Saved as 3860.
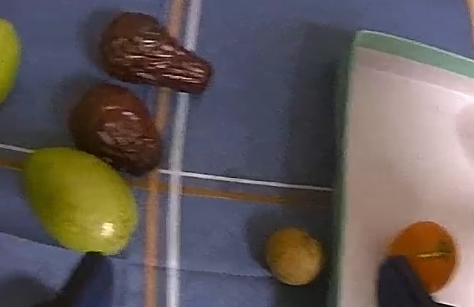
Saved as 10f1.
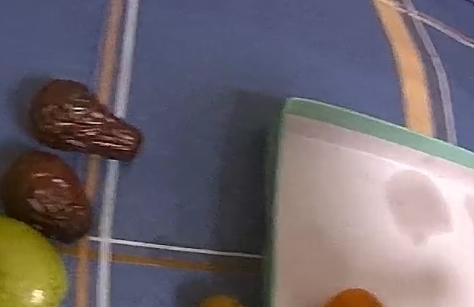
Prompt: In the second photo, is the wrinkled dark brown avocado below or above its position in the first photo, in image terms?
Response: Below.

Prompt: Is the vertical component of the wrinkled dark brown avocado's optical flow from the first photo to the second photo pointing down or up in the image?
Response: Down.

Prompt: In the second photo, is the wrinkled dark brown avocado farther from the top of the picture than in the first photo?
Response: Yes.

